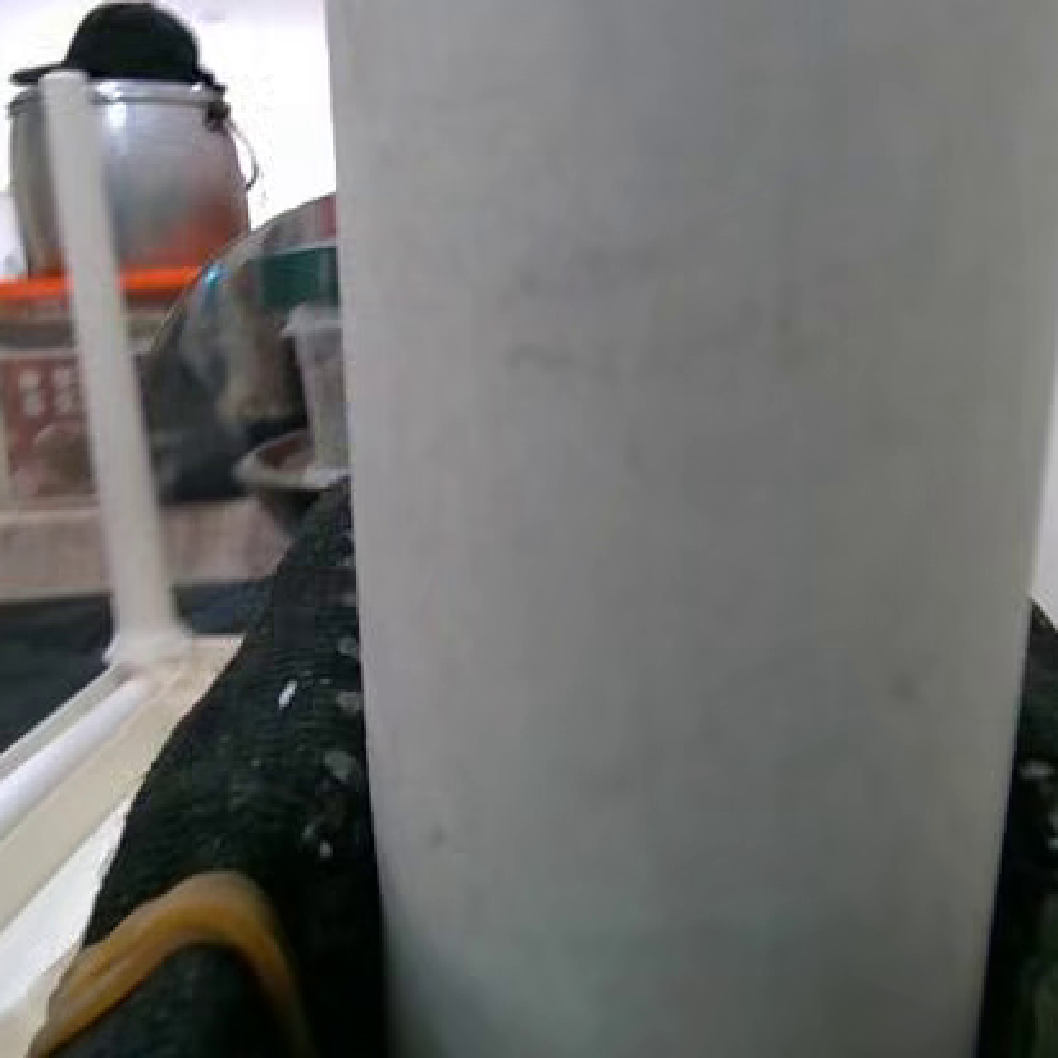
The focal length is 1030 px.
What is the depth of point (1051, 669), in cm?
6.9
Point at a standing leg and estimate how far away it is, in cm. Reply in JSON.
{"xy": [106, 370], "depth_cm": 67.8}
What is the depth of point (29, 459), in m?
1.175
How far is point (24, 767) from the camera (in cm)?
52.0
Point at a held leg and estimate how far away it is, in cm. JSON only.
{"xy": [713, 416], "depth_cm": 5.4}
